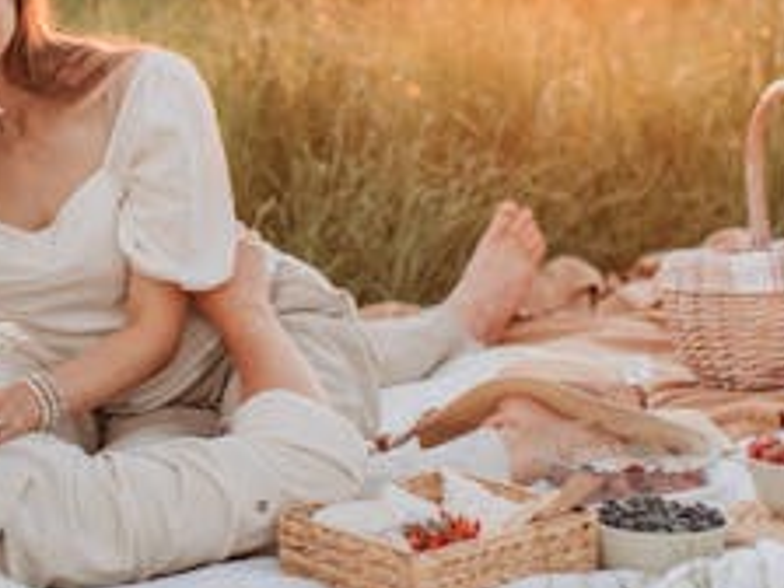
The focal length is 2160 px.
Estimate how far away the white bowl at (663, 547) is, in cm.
349.8
